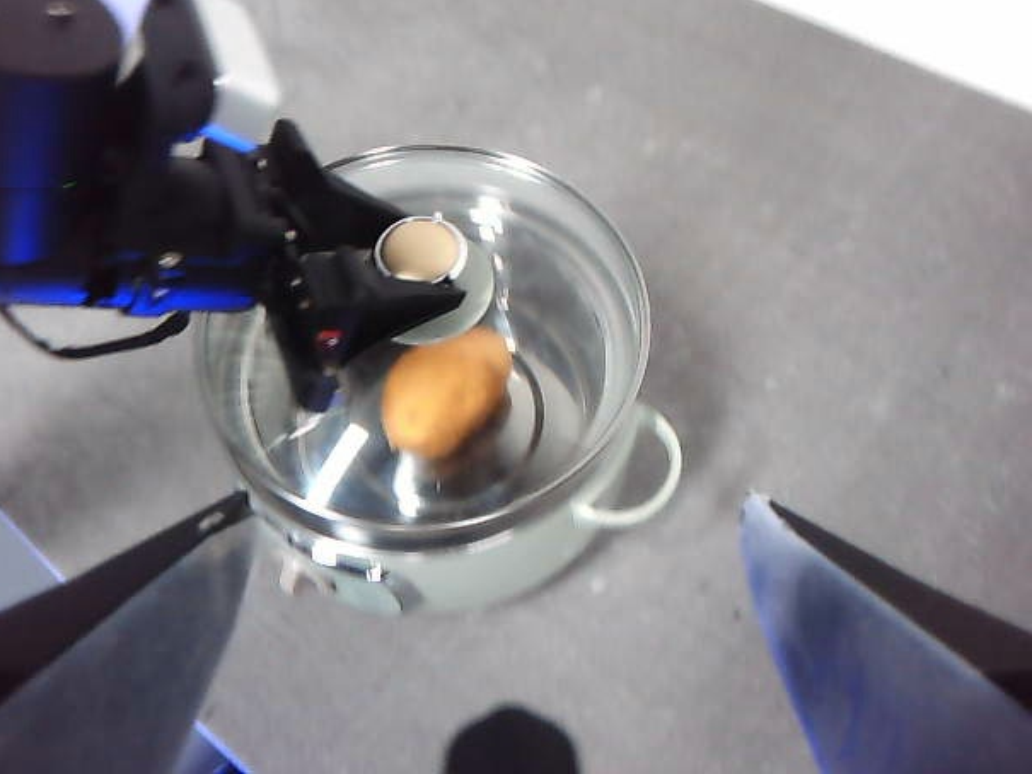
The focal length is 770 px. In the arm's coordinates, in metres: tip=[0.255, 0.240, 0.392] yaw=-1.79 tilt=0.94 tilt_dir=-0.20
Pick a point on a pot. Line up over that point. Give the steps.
Pot: pixel (451, 575)
Where the gripper would land: (504, 754)
Offset right in the image ≈ -0.028 m
Offset up in the image ≈ 0.074 m
Image right, in the arm's axes = (cos(yaw), sin(yaw)) = (cos(-1.79), sin(-1.79)) = (-0.217, -0.976)
Image up, in the arm's axes = (-sin(yaw), cos(yaw)) = (0.976, -0.217)
Move = offset right × image right + offset up × image up = -0.028 × (-0.217, -0.976) + 0.074 × (0.976, -0.217) = (0.078, 0.011) m
Goal = tip + move = (0.255, 0.240) + (0.078, 0.011) = (0.333, 0.251) m
Distance to move = √(0.078² + 0.011²) = 0.079 m
Lined up to begin with (within 0.02 m)? 0.079 ≥ 0.02, so no
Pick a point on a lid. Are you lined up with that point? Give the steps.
Lid: pixel (572, 280)
Where the gripper would land: (504, 754)
Offset right in the image ≈ 0.040 m
Offset up in the image ≈ 0.242 m
Image right, in the arm's axes = (cos(yaw), sin(yaw)) = (cos(-1.79), sin(-1.79)) = (-0.217, -0.976)
Image up, in the arm's axes = (-sin(yaw), cos(yaw)) = (0.976, -0.217)
Move = offset right × image right + offset up × image up = 0.040 × (-0.217, -0.976) + 0.242 × (0.976, -0.217) = (0.228, -0.092) m
Goal = tip + move = (0.255, 0.240) + (0.228, -0.092) = (0.483, 0.148) m
Distance to move = √(0.228² + (-0.092)²) = 0.246 m
Lined up (within 0.02 m)? 0.246 ≥ 0.02, so no
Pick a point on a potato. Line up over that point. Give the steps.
Potato: pixel (444, 394)
Where the gripper would land: (504, 754)
Offset right in the image ≈ -0.036 m
Offset up in the image ≈ 0.179 m
Image right, in the arm's axes = (cos(yaw), sin(yaw)) = (cos(-1.79), sin(-1.79)) = (-0.217, -0.976)
Image up, in the arm's axes = (-sin(yaw), cos(yaw)) = (0.976, -0.217)
Move = offset right × image right + offset up × image up = -0.036 × (-0.217, -0.976) + 0.179 × (0.976, -0.217) = (0.183, -0.004) m
Goal = tip + move = (0.255, 0.240) + (0.183, -0.004) = (0.438, 0.236) m
Distance to move = √(0.183² + (-0.004)²) = 0.183 m
Lined up to begin with (within 0.02 m)? 0.183 ≥ 0.02, so no
